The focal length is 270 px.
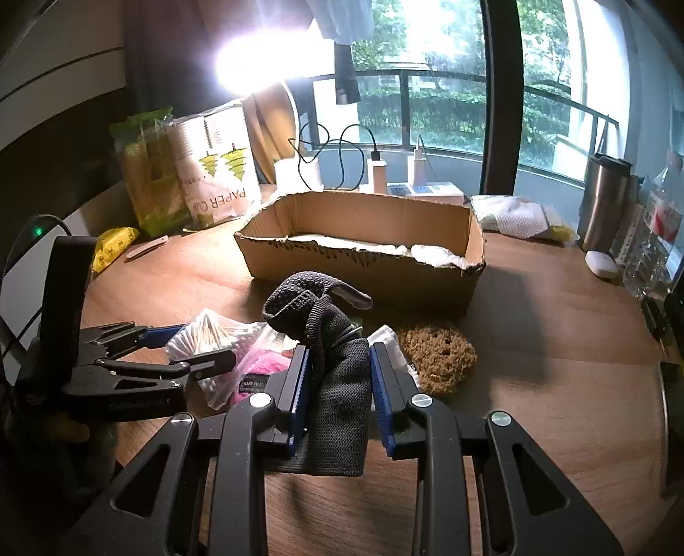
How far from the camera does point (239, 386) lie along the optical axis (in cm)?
17.4

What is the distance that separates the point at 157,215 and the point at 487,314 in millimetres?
571

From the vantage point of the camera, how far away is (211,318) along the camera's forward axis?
0.220 meters

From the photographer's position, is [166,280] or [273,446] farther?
[166,280]

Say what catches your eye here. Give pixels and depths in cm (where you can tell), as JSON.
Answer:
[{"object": "dark grey knitted glove", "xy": [329, 343], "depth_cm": 11.9}, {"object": "white cloth", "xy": [394, 348], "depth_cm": 18.5}, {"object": "steel tumbler", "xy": [604, 200]}, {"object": "open cardboard box", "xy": [359, 256], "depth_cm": 23.0}, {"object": "round wooden table", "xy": [558, 386]}, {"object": "water bottle", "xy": [661, 227]}]

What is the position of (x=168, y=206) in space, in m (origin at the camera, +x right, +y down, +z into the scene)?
(-0.342, -0.142, 0.431)

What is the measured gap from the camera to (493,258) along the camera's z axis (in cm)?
31.4

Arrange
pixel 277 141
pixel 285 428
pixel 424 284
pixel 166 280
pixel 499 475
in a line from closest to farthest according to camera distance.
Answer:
pixel 499 475, pixel 285 428, pixel 424 284, pixel 166 280, pixel 277 141

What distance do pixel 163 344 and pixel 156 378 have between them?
3.41 inches

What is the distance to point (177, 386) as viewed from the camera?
0.384ft

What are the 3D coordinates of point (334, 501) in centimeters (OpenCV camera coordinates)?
(-0.4, 14.7, 12.9)

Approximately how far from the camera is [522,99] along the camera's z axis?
0.339 m

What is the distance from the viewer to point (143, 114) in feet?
1.029

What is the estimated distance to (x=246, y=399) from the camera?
0.075 metres

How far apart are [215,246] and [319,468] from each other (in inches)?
15.29

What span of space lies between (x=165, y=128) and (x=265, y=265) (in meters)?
0.351

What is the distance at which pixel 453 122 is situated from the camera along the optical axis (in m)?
1.262
